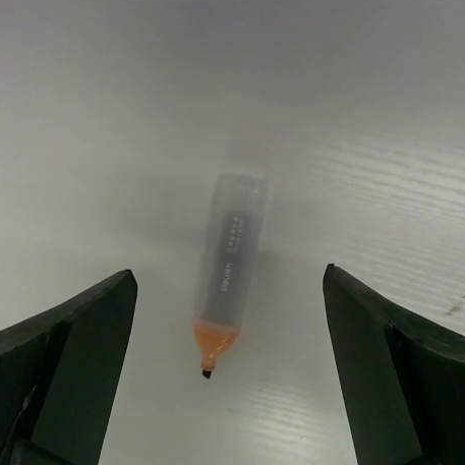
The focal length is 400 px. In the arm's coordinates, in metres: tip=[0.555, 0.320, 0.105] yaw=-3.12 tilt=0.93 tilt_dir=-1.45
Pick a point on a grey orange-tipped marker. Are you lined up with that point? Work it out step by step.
Grey orange-tipped marker: pixel (226, 248)
Where the gripper would land if lowered straight down: (249, 266)
Gap right in the picture ~ -0.012 m
Gap up in the picture ~ 0.009 m
Picture right, in the arm's axes = (cos(yaw), sin(yaw)) = (cos(-3.12), sin(-3.12)) = (-1.000, -0.022)
Picture up, in the arm's axes = (-sin(yaw), cos(yaw)) = (0.022, -1.000)
Move = gap right * picture right + gap up * picture up = -0.012 * (-1.000, -0.022) + 0.009 * (0.022, -1.000) = (0.012, -0.009) m
Target = tip + move = (0.555, 0.320) + (0.012, -0.009) = (0.567, 0.311) m
Length of the move = sqrt(0.012**2 + (-0.009)**2) = 0.015 m
Lined up (within 0.02 m)? 0.015 < 0.02, so yes
